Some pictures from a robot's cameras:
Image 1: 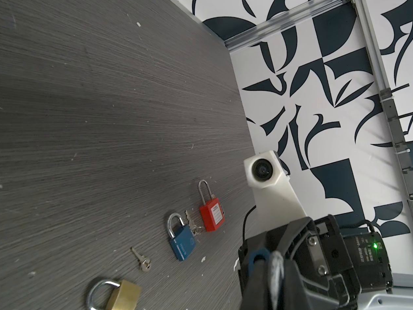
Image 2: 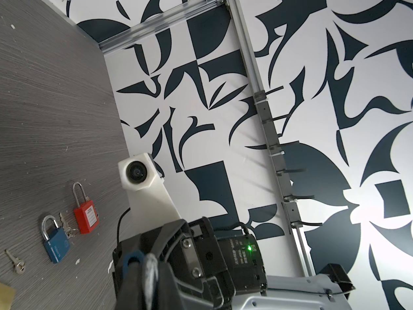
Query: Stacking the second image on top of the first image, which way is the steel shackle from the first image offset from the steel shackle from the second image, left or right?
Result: Right.
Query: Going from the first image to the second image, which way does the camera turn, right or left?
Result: Right.
